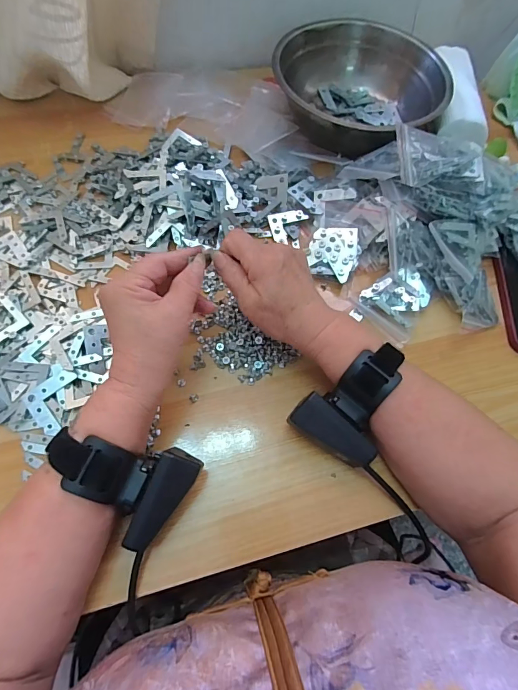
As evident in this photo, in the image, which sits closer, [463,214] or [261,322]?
[261,322]

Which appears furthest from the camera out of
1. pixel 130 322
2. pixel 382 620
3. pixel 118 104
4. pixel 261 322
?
pixel 118 104

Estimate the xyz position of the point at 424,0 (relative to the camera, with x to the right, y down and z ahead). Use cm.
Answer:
(23.5, -48.9, 54.3)

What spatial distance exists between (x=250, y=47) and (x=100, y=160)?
11.30 inches

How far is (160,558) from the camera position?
0.951 ft

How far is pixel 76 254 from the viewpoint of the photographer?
398 mm

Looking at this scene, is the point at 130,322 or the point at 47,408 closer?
the point at 130,322

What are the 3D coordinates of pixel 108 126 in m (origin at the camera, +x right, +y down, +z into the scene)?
(-0.193, -0.279, 0.490)

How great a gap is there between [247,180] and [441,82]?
0.271 m

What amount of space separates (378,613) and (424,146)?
397 mm

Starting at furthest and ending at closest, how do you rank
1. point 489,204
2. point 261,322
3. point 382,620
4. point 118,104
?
1. point 118,104
2. point 489,204
3. point 261,322
4. point 382,620

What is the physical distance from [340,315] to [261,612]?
0.210 meters

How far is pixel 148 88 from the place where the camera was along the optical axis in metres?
0.513

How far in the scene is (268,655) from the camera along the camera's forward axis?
0.580ft

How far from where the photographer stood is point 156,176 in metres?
0.417

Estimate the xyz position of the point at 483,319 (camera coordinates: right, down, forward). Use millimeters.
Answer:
(225, -25, 385)

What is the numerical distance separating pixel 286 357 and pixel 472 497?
18.1cm

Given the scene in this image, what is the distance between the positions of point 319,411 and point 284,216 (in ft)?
0.763

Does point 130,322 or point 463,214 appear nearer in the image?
point 130,322

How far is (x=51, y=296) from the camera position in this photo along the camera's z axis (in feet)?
1.227

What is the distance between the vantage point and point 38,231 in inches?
16.08

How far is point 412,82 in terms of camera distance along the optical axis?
0.505 metres

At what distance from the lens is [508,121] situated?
0.533m
